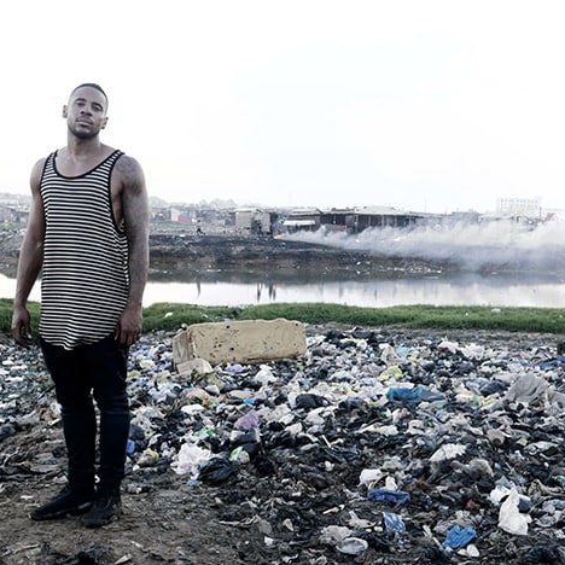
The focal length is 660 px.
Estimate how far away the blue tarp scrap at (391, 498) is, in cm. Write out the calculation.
Edge pixels: (367, 493), (409, 500)
Real span ≈ 21.8 cm
Apparent span = √((409 − 367)² + (500 − 493)²) = 43 px
Distance from the camera = focal length × real span / apparent span = 660 × 21.8 / 43 = 334.6 cm
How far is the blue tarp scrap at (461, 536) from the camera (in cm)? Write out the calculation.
Edge pixels: (445, 537), (476, 536)
Real span ≈ 13.8 cm
Apparent span = √((476 − 445)² + (537 − 536)²) = 31 px
Distance from the camera = focal length × real span / apparent span = 660 × 13.8 / 31 = 293.8 cm
